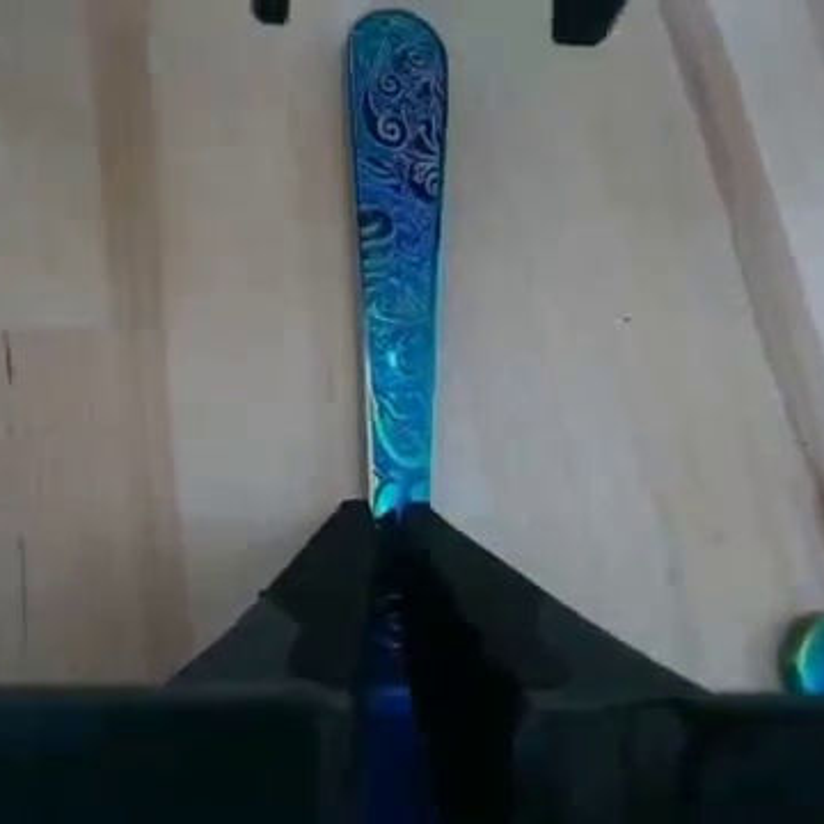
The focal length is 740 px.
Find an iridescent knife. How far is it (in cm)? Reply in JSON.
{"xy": [399, 58], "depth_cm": 12.1}
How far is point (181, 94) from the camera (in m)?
0.11
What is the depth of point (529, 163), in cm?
12.3
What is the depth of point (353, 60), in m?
0.12
